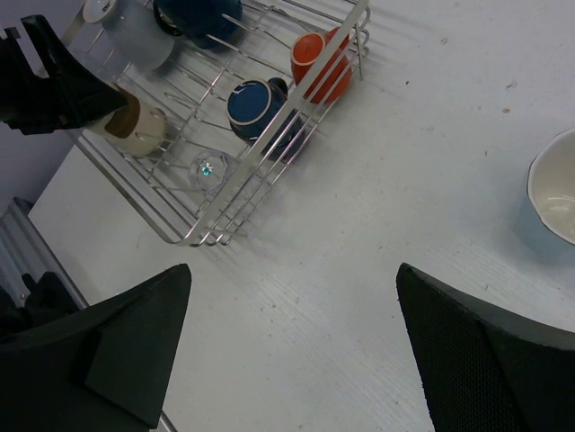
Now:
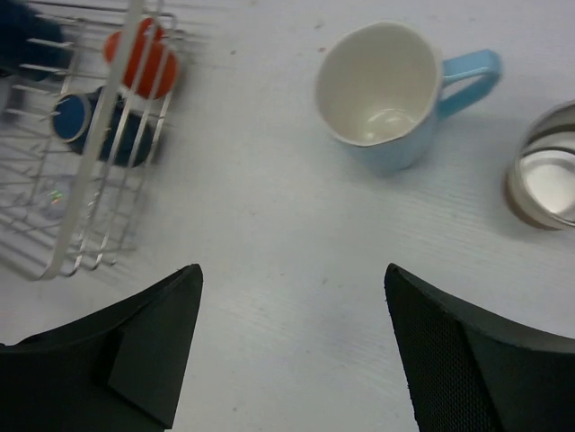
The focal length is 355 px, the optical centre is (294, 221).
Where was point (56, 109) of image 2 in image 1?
[235, 89]
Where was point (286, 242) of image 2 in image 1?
hidden
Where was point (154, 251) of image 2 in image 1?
[265, 245]
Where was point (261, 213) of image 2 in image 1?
[389, 250]
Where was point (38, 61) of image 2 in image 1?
[214, 33]
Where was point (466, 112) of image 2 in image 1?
out of view
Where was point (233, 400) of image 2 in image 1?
[300, 416]
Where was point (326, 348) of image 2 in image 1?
[416, 407]
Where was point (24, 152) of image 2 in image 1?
[166, 108]
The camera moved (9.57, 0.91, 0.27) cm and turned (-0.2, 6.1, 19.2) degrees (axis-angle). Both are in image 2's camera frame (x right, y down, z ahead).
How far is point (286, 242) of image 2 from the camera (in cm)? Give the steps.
Same point in image 1: hidden, so can't triangulate
Depth by eye ~ 35.2 cm
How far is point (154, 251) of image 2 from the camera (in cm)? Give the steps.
Same point in image 1: (265, 245)
Lens distortion: small
With the camera's turn undone = (265, 245) rotated by (0.2, -6.1, -19.2) degrees = (237, 259)
Shift in x = 237 - 154 = 83 px
Pixels from centre = 237 - 294 = -57 px
Depth = (focal length * move right - pixels from centre * move ahead) / shift = (355 * 9.57 - (-57) * 0.27) / 83 = (3397.35 - (-15.39)) / 83 = 3412.74 / 83 = 41.1 cm
